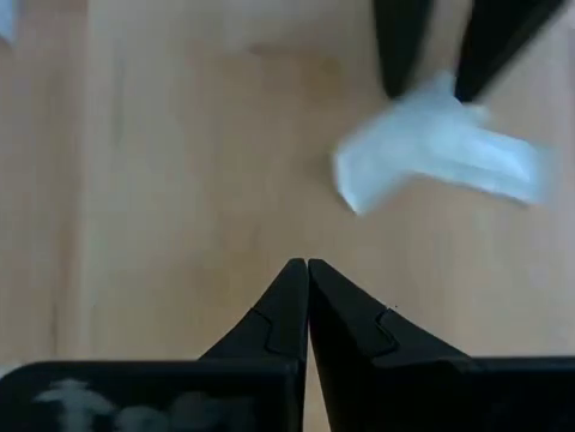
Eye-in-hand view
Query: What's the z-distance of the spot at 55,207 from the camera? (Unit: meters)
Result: 0.125 metres
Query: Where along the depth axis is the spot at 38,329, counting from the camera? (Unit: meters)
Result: 0.121 metres
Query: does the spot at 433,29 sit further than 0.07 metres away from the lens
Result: yep
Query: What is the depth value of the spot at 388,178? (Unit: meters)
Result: 0.137 metres
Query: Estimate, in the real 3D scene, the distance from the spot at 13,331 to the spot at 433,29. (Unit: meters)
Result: 0.177 metres
